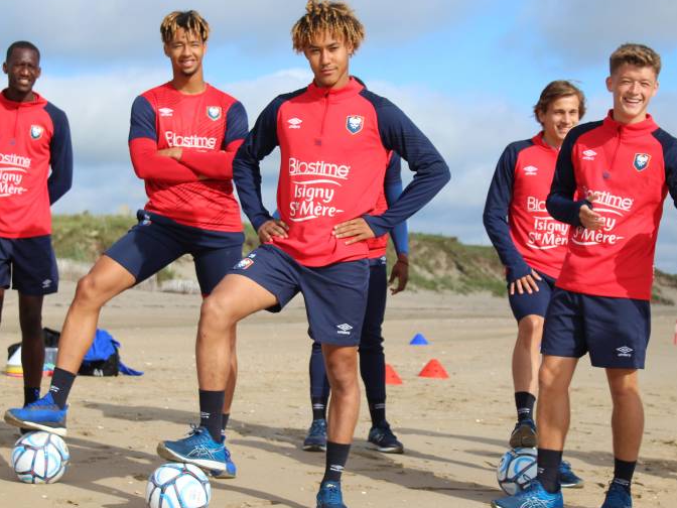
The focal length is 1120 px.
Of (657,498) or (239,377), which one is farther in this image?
(239,377)

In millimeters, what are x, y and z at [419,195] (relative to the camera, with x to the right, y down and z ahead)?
(456, -332, 6328)

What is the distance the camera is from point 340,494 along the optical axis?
5.95 meters

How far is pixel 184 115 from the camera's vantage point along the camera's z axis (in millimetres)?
7329

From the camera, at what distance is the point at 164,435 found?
8527mm

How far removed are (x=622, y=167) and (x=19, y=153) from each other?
433 centimetres

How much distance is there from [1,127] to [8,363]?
517cm

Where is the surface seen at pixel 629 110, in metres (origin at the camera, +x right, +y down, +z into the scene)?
(1.64, -0.81, 6.34)

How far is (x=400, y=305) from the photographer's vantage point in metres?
32.1

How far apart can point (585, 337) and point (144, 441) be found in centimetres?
348

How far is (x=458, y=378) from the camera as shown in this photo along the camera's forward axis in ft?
46.2

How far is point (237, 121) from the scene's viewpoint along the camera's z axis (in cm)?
740

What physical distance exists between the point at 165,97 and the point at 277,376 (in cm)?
681

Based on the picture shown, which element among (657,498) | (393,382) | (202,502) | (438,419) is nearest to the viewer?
(202,502)

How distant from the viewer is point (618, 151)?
6.33m

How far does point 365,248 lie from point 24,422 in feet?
7.00

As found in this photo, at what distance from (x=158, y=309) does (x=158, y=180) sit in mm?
19057

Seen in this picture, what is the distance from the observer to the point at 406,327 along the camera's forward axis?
23.7 metres

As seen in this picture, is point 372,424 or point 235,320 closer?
point 235,320

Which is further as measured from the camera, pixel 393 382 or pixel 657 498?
pixel 393 382

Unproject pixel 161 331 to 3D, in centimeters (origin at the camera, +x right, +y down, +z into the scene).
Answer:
(-321, 140, 2038)

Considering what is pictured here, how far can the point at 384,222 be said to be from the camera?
6.24 metres

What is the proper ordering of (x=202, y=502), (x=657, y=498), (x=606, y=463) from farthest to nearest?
(x=606, y=463) > (x=657, y=498) > (x=202, y=502)
